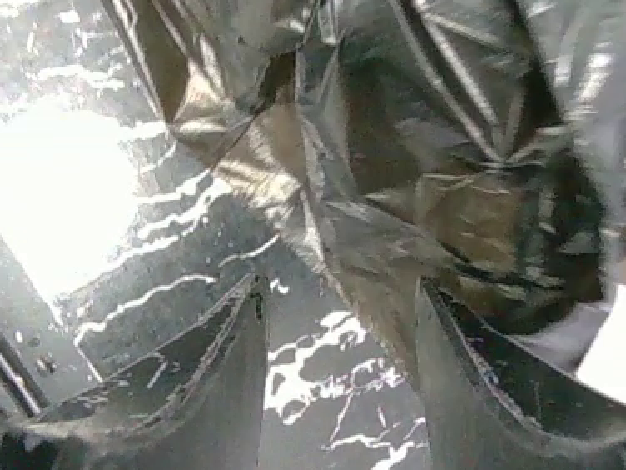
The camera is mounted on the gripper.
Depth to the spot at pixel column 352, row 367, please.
0.441 metres
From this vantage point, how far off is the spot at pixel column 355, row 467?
0.455 metres
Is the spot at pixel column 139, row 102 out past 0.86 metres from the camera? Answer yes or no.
No
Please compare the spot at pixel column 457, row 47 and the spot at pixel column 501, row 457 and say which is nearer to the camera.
The spot at pixel column 501, row 457
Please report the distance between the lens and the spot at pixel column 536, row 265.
0.111 metres
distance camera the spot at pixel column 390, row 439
0.458 metres
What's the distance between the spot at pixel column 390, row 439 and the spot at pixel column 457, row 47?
0.401 metres
